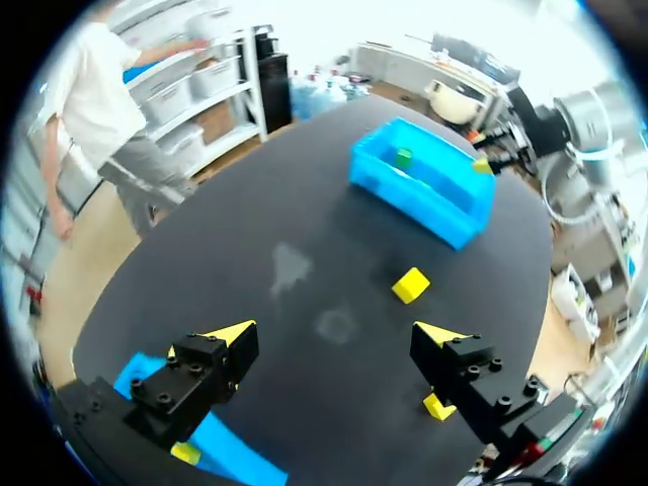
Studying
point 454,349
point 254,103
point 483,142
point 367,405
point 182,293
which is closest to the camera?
point 454,349

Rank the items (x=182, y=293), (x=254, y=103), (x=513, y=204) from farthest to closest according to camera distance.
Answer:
(x=254, y=103)
(x=513, y=204)
(x=182, y=293)

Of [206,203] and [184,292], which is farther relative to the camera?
[206,203]

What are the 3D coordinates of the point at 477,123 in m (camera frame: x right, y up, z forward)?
(1.325, 1.148, 1.382)

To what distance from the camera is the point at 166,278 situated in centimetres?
25.3

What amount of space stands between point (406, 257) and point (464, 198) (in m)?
0.198

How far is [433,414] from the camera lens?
0.181 meters

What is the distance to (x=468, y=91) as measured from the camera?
137.7cm

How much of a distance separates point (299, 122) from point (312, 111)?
0.666 ft

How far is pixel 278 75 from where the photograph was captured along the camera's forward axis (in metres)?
1.171

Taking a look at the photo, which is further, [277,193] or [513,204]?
[513,204]

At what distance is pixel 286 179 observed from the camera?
0.353 metres

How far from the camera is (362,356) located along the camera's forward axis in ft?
0.750

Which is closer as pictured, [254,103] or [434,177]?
[434,177]

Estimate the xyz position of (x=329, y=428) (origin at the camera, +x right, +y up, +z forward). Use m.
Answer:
(-0.005, -0.213, 0.183)

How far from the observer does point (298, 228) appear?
30.7 cm

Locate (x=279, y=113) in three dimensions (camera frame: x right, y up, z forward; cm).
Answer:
(-44.4, 110.2, 147.3)

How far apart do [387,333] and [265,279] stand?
169mm

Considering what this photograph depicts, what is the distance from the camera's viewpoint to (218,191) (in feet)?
1.098

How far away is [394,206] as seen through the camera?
1.085 ft

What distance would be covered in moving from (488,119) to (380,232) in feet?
7.921

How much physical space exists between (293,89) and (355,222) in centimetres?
166.2

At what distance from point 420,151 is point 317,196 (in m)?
0.238
